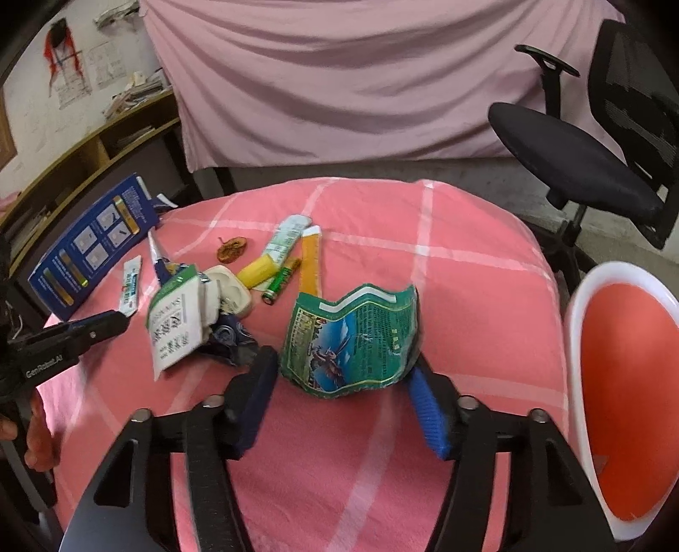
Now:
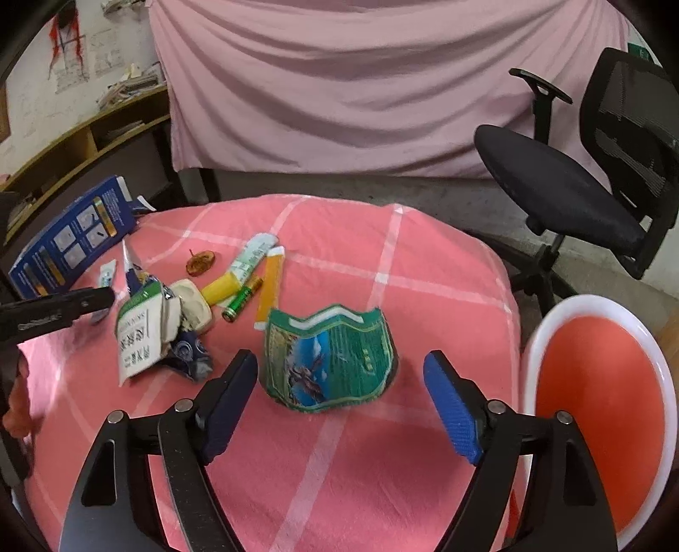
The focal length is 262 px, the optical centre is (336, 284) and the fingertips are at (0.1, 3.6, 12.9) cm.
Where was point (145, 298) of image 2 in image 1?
[180, 283]
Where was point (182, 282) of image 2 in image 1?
[215, 268]
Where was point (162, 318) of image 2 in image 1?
[200, 301]
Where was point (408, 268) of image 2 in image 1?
[446, 240]
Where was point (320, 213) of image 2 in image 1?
[352, 192]
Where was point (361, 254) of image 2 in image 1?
[399, 228]
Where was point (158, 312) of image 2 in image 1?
[195, 295]
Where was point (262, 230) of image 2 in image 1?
[294, 212]
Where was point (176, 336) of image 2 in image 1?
[217, 319]
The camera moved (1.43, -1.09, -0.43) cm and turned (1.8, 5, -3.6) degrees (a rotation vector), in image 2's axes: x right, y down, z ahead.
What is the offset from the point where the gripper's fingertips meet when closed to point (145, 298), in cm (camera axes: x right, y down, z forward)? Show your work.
Same point in image 1: (180, 283)
Lens distortion: too large to triangulate
Estimated depth: about 12.1 cm
Right of the camera: about -11.0 cm
Down from the camera: about 0.8 cm
Offset = (right, down, depth) - fingertips = (-11.0, 0.8, 12.1) - (0.1, 3.6, 12.9) = (-11.1, -2.8, -0.8) cm
If I closed now, would that point be between the fingertips? no
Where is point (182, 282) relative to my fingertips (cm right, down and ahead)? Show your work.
Same point in image 1: (215, 268)
Lens distortion: too large to triangulate
Estimated depth: about 17.7 cm
Right of the camera: about -12.0 cm
Down from the camera: about -0.1 cm
Offset = (right, down, depth) - fingertips = (-12.0, -0.1, 17.7) - (0.1, 3.6, 12.9) = (-12.1, -3.7, 4.8) cm
If I closed now, would that point be between the fingertips? no
